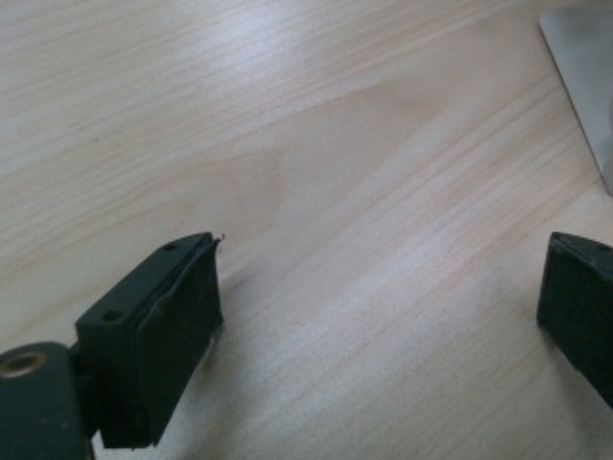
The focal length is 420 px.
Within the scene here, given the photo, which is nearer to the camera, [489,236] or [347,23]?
[489,236]

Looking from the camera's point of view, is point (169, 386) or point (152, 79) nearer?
point (169, 386)

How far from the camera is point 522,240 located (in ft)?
0.362

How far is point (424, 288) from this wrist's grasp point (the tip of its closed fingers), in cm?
1.6

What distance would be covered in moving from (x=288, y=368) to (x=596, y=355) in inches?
2.50

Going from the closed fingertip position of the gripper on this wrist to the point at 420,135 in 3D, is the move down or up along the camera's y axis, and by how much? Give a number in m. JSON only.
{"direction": "up", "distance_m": 0.038}

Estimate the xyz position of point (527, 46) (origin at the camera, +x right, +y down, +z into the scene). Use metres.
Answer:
(0.082, -0.068, 0.148)

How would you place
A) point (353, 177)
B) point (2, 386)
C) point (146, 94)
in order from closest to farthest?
point (2, 386), point (353, 177), point (146, 94)

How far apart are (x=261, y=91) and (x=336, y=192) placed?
49 millimetres

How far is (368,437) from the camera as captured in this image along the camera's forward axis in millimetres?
90

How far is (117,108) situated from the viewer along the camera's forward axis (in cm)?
14.3

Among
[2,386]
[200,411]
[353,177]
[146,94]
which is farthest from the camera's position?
[146,94]

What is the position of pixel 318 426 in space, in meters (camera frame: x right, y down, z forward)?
(0.003, 0.044, 0.092)

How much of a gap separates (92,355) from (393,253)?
0.245 ft

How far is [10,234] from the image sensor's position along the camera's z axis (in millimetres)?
121

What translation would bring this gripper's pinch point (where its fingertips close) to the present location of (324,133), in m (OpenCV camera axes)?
(-0.012, -0.038, 0.020)

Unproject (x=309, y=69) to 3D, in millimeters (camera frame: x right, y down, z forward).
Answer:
(1, -57, 147)

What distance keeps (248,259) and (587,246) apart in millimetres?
79

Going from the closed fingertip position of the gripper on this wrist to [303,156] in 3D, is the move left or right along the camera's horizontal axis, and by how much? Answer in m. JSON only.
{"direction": "left", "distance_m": 0.019}

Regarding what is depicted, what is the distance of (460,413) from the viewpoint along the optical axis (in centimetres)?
9.1

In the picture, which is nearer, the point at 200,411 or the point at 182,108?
the point at 200,411

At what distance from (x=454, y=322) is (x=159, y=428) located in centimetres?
6.9

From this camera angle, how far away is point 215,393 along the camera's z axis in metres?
0.097

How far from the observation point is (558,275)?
0.259 feet

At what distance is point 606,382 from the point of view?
0.067m

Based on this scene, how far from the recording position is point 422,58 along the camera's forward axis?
148 millimetres
